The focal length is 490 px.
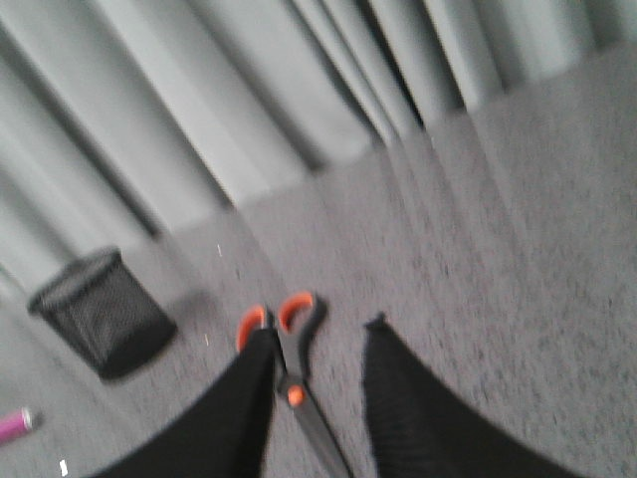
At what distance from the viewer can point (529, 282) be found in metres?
0.31

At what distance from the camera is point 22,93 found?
696 millimetres

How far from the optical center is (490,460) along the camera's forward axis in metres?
0.06

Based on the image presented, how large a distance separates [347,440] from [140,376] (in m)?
0.24

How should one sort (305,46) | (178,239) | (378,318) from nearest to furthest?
(378,318), (305,46), (178,239)

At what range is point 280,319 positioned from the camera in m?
0.39

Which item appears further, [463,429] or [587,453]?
[587,453]

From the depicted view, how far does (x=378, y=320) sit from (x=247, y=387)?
0.27 metres

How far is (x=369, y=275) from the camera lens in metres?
0.40

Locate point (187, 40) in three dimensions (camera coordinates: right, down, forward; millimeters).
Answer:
(-170, -238, 621)

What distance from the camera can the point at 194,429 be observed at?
0.07 m

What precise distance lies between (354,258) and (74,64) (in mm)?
484

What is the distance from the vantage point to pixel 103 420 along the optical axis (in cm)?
40.7

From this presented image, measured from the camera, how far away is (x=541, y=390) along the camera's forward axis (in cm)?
24.1

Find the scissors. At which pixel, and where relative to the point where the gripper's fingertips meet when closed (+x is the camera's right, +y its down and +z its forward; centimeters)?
[292, 373], offset (-2.1, 6.7, 21.4)

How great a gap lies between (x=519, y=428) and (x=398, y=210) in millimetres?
272

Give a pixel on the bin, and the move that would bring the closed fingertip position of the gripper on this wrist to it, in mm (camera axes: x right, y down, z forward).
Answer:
[100, 311], offset (-194, 40, 309)

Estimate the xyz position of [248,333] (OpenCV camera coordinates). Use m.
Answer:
(-0.061, 0.087, 0.405)
